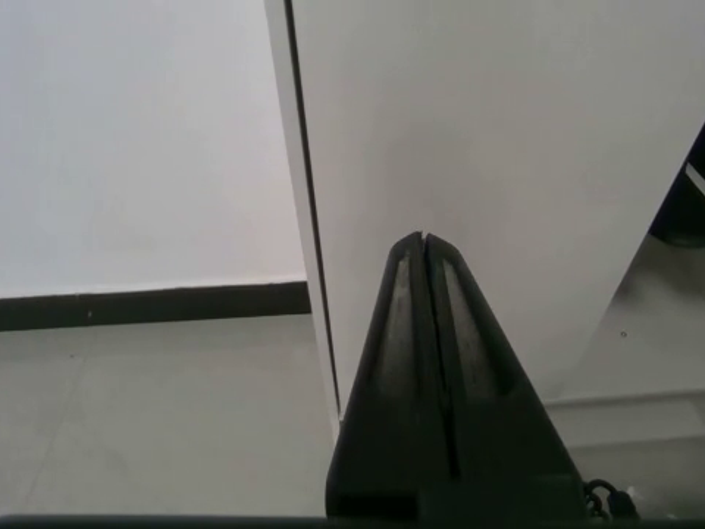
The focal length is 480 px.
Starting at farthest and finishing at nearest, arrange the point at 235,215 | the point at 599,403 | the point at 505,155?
1. the point at 235,215
2. the point at 599,403
3. the point at 505,155

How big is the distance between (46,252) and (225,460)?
353 mm

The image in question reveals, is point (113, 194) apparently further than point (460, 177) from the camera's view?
Yes

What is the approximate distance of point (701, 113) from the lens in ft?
0.822

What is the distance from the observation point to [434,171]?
26.6cm

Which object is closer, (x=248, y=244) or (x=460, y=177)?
(x=460, y=177)

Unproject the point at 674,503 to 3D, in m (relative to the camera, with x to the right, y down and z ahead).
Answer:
(0.370, 0.274, 0.523)

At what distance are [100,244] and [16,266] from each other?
124 millimetres

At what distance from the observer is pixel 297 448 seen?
1.938 ft

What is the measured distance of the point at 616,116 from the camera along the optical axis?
0.249 metres

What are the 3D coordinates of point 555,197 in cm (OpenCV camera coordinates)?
(12.3, -4.0, 28.4)

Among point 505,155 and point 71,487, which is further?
point 71,487

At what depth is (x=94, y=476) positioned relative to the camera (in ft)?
1.920

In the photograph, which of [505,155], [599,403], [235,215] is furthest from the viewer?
[235,215]

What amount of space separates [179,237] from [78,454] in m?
0.290

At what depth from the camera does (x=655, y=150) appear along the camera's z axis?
0.265 m

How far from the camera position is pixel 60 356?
70.2 cm

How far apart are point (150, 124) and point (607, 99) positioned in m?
0.452

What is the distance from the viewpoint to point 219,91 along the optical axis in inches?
19.82

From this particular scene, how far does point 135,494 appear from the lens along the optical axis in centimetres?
56.7

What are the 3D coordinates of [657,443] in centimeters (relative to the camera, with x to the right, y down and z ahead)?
(37.5, 22.0, 56.4)

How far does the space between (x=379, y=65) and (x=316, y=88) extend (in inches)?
1.23

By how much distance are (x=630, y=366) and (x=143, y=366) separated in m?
0.620
